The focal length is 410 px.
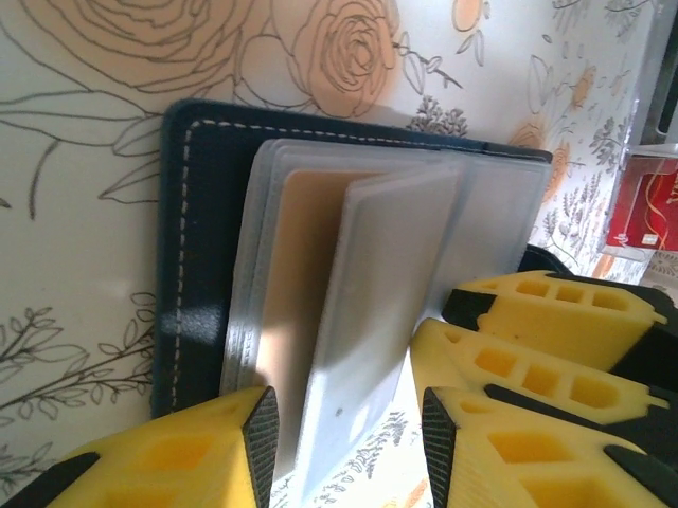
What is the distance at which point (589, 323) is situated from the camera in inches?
5.00

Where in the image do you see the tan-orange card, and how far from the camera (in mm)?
(307, 265), 86 mm

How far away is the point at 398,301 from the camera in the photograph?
0.386ft

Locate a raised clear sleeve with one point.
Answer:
(392,296)

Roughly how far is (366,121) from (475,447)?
71mm

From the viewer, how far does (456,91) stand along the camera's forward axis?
117 millimetres

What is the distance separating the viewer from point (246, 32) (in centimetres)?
6.9

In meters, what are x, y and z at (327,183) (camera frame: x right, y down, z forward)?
(-0.003, -0.014, 0.081)

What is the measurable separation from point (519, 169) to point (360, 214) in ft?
0.280

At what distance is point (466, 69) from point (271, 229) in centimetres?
7.9

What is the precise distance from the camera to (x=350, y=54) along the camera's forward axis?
8.6 cm

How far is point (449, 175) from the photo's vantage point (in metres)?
0.111

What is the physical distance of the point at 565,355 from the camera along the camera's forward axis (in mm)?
134

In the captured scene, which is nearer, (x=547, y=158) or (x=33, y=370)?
(x=33, y=370)

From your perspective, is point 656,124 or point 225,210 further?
point 656,124

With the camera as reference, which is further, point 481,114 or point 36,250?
point 481,114

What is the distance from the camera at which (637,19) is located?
192 millimetres

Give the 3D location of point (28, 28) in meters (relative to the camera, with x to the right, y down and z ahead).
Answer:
(-0.039, -0.028, 0.051)

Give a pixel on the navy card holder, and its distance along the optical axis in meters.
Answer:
(201, 265), 0.074 meters

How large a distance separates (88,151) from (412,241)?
75 millimetres
